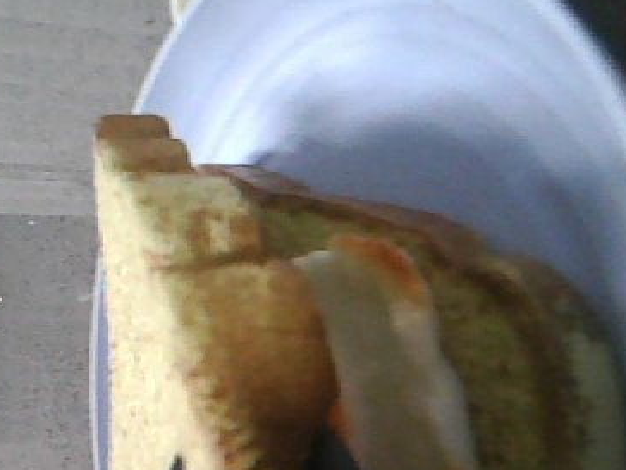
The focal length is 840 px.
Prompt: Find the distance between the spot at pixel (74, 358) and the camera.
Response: Estimated at 39.2 cm.

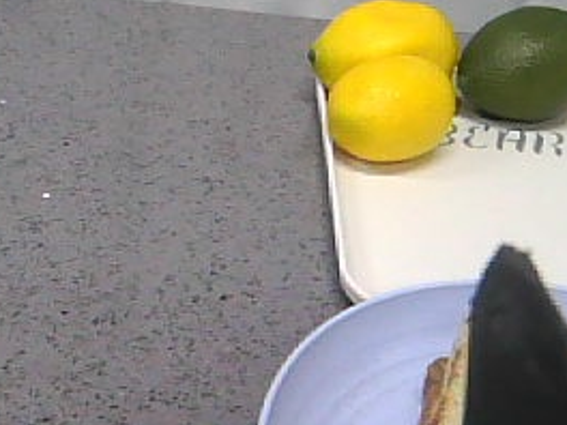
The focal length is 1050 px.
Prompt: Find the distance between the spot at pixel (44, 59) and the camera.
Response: Estimated at 63.8 cm.

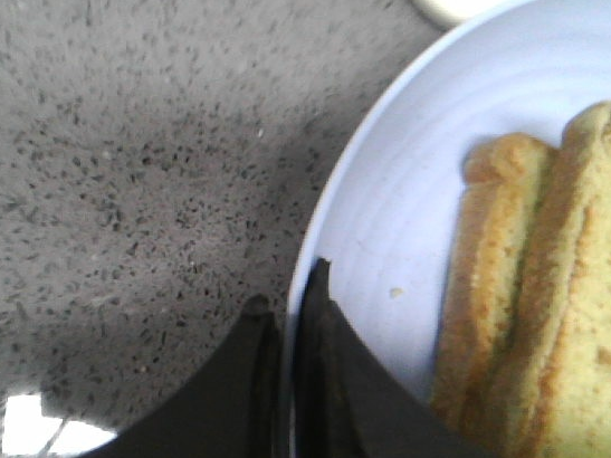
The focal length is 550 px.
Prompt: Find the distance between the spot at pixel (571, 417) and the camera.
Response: Estimated at 13.7 cm.

